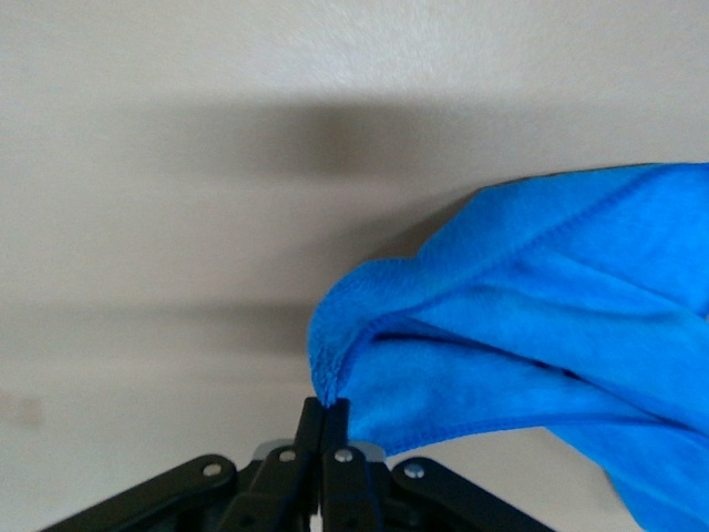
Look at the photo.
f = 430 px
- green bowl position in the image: green bowl not found
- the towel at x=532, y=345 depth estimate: 19.3 centimeters
